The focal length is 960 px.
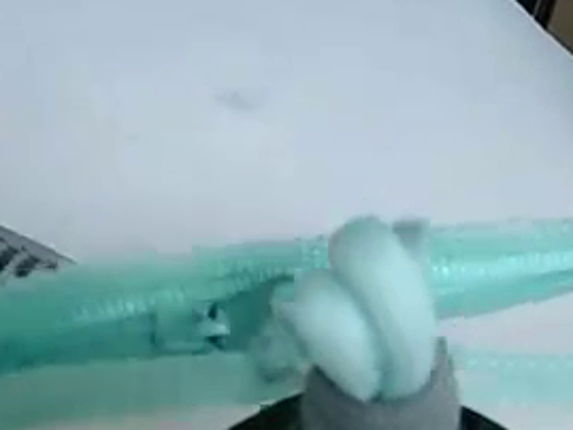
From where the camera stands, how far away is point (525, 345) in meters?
0.400

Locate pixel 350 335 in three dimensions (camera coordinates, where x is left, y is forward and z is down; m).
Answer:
(-0.007, 0.104, 0.013)

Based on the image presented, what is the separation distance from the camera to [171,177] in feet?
1.391

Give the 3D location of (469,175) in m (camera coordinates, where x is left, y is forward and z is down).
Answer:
(-0.089, 0.461, -0.020)

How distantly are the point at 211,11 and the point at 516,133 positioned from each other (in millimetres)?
166

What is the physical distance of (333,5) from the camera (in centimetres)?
52.5

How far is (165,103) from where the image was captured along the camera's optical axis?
1.483 feet

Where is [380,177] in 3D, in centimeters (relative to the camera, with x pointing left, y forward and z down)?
(-4.4, 44.9, -1.8)

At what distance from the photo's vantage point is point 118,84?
0.454m

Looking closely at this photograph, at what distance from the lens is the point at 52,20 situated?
47.2 centimetres

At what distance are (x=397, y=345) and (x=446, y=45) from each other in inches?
17.25

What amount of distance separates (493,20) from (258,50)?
0.146 m

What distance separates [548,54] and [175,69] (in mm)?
212

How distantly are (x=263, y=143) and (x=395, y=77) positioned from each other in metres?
0.091

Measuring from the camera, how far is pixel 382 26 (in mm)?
521

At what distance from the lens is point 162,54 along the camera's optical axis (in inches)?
18.61

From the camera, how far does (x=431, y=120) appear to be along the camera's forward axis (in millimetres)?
481

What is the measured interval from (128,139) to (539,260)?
1.032 ft
